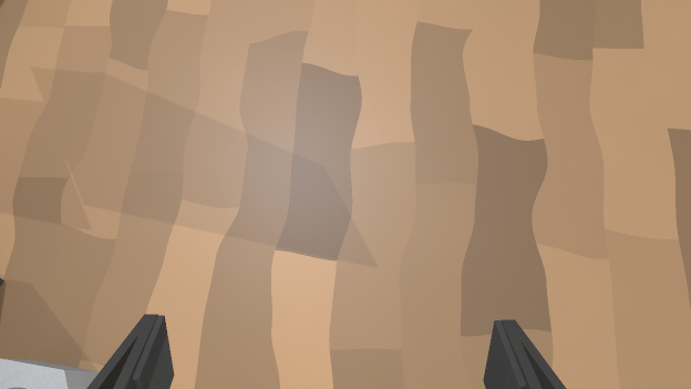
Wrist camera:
(1) Should the hand be moved left or right to match up with the point at column 470, row 104?
Solution: Right
(2) Along the gripper's pointing direction, would the point at column 470, row 104 lie beyond a 0.04 m advance?
Solution: Yes
